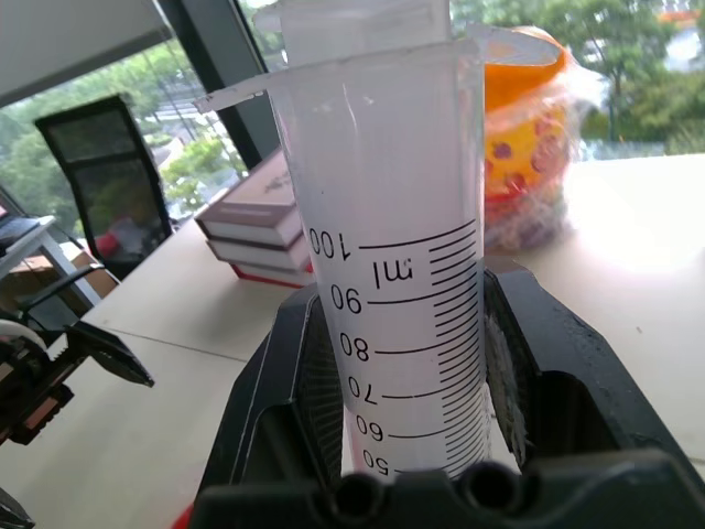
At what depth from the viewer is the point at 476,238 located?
0.076 m

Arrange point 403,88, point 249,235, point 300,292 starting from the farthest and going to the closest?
point 249,235 > point 300,292 > point 403,88

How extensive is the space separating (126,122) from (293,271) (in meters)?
0.859

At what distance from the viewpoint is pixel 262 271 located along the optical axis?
569mm

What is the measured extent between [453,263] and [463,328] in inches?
0.56

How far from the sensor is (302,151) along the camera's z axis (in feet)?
0.224

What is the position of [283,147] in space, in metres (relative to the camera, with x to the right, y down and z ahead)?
(-0.011, -0.019, 0.071)

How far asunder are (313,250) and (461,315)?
0.096 ft

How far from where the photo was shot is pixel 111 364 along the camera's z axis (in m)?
0.244

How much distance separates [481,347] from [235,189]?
52.2 cm

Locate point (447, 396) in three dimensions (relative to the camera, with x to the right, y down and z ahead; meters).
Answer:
(0.020, 0.026, 0.084)

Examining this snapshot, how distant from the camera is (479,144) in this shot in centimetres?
7.1

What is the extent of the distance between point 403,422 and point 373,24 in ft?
0.232

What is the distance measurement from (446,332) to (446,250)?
16mm

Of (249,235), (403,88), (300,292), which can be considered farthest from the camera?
(249,235)

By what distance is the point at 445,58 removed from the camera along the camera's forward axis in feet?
0.204

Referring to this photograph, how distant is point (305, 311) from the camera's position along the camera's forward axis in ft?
0.257

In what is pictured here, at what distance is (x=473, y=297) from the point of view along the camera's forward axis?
79mm

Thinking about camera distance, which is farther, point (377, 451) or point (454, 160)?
point (377, 451)

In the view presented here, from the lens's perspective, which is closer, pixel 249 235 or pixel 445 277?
pixel 445 277

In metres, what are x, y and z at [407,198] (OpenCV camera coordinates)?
(0.009, -0.010, 0.067)

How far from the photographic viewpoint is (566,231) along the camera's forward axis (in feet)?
1.509

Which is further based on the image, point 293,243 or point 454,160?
point 293,243
